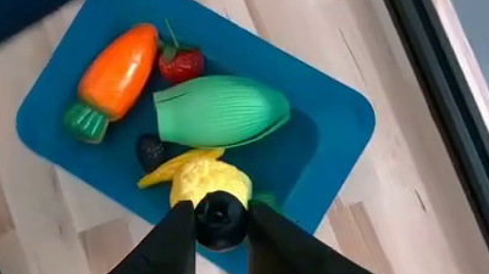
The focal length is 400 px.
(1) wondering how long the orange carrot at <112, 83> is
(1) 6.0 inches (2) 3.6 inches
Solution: (2)
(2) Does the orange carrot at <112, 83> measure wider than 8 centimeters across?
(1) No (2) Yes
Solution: (1)
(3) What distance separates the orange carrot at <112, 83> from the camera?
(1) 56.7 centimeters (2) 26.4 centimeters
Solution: (2)
